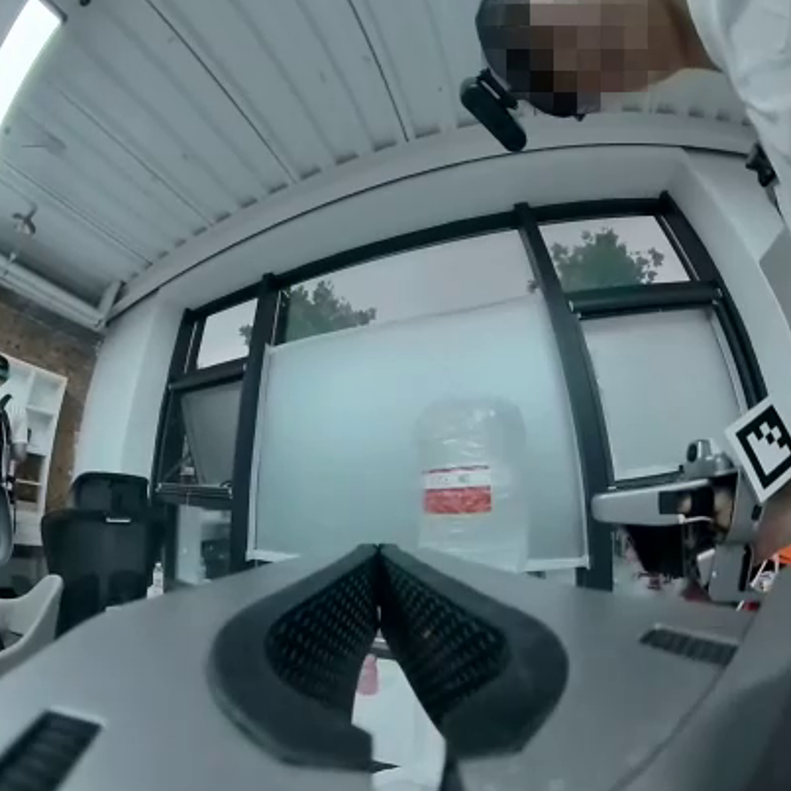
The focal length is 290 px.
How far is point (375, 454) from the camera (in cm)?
136.8
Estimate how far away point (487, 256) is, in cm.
144.6
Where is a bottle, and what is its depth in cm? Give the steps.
Pixel: (472, 442)
Opposite edges: (421, 485), (523, 485)
Apparent span = 523 − 421 = 102 px
Physical span ≈ 22.8 cm
Depth = focal length × physical span / apparent span = 290 × 22.8 / 102 = 64.8 cm
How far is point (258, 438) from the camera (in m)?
1.601
